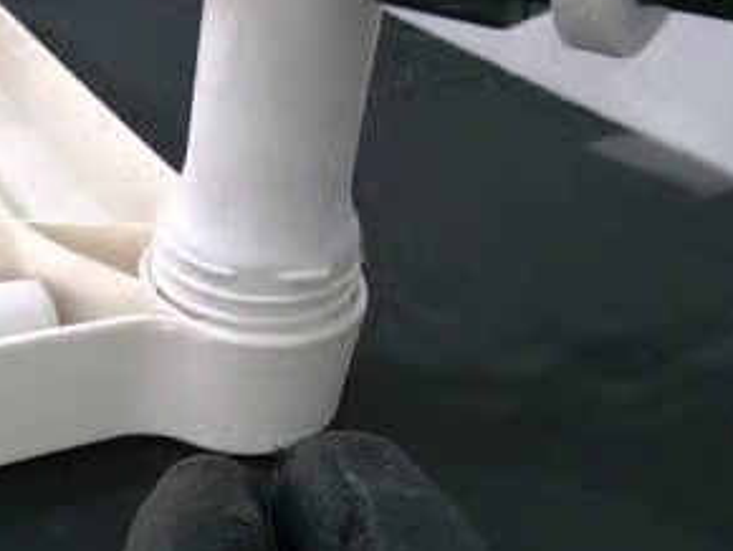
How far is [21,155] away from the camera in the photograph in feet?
1.226

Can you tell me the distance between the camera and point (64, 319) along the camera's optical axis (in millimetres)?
263

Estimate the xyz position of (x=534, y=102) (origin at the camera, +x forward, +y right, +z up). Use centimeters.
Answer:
(56.4, 8.7, 8.7)

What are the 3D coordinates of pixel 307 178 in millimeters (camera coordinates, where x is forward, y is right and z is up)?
(241, -13, 22)

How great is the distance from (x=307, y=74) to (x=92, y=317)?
0.086m

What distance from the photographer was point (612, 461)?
30.4 cm

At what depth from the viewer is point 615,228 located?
17.47 inches

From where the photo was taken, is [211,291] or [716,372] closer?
[211,291]

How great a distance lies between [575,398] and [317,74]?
0.151 m

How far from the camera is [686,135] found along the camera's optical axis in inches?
20.49

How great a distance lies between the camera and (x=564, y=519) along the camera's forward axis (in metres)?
0.278

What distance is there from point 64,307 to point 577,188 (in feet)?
0.898

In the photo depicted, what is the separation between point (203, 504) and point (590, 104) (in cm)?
49.9

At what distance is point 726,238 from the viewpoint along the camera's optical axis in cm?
45.1

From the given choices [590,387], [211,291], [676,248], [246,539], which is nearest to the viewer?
[246,539]

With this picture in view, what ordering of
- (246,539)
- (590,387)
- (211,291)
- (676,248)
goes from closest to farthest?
(246,539)
(211,291)
(590,387)
(676,248)

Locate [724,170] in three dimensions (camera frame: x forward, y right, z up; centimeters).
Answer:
(51.6, 16.6, 4.6)

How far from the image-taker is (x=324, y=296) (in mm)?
255

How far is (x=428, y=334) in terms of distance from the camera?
34.6 centimetres

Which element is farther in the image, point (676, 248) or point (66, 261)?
point (676, 248)

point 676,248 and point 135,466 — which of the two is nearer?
point 135,466

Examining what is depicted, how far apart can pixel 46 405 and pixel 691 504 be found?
0.178 m

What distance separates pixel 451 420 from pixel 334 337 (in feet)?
0.212
